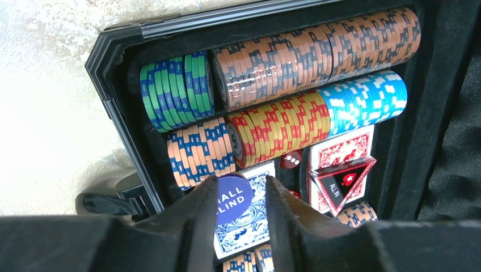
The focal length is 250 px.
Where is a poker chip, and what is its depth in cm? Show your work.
Position in the image: (176, 79)
Edges: (143, 101), (211, 85)
Size in pixels = √((211 - 143)² + (101 - 85)²) = 70 px
Real size ≈ 3.6 cm
Distance from the camera = focal length · real size / size in pixels = 250 · 3.6 / 70 = 12.9 cm
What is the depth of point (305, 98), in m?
0.172
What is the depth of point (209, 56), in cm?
14.1
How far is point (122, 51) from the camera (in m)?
0.105
